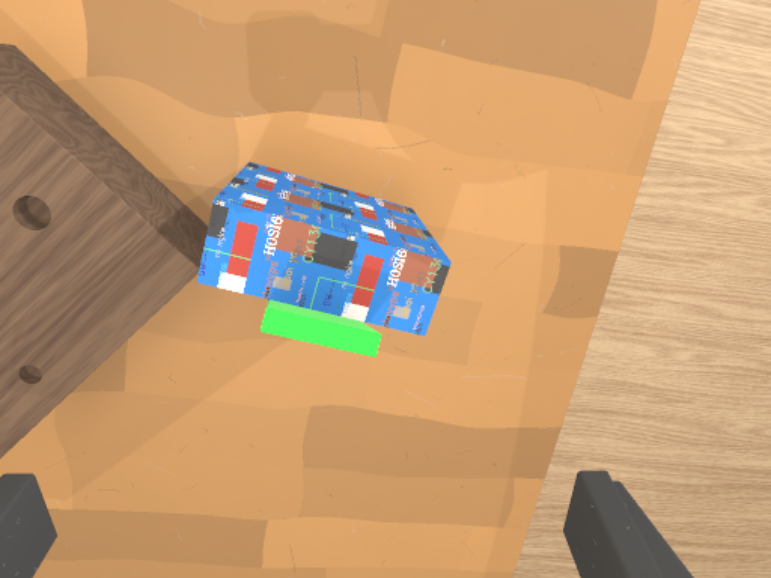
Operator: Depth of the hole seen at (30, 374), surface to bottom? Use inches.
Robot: 0.3 in
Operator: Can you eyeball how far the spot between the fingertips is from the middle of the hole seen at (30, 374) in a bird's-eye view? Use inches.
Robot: 7.1 in
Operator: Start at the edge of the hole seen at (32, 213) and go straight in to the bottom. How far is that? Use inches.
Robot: 0.6 in
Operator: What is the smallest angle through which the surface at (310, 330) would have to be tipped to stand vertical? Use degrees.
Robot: 71°
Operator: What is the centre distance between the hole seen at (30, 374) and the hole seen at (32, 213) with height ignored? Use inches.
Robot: 3.6 in
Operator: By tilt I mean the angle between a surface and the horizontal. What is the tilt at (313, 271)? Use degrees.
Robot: 0°
